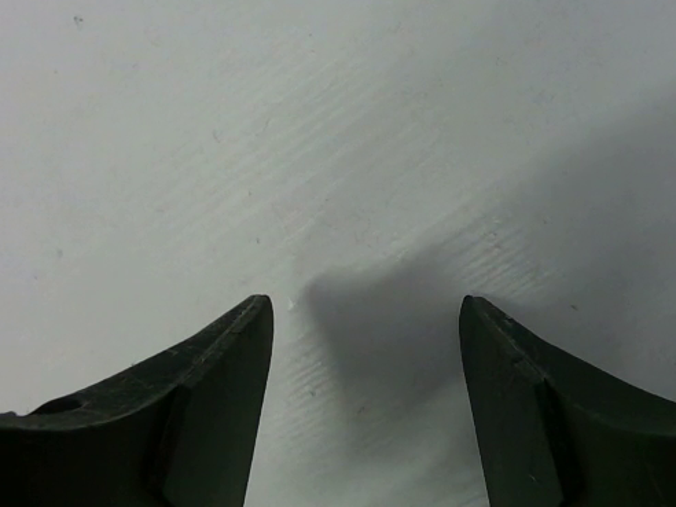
I wonder if the spot at pixel column 488, row 326 is further away from the camera than the spot at pixel column 407, row 371. (Y/N)
Answer: N.
Camera distance of the spot at pixel column 359, row 258, in centimetres?
Answer: 15.9 cm.
Say which is nearer to the lens: the spot at pixel column 13, row 268 or the spot at pixel column 502, row 41.
Answer: The spot at pixel column 502, row 41.
quick check: the spot at pixel column 664, row 40 or the spot at pixel column 607, row 393 closer to cam?
Answer: The spot at pixel column 607, row 393.
Give the 3D distance separating the spot at pixel column 359, row 258 and the spot at pixel column 488, row 326. Use centimetres.
Answer: 5.2 cm.
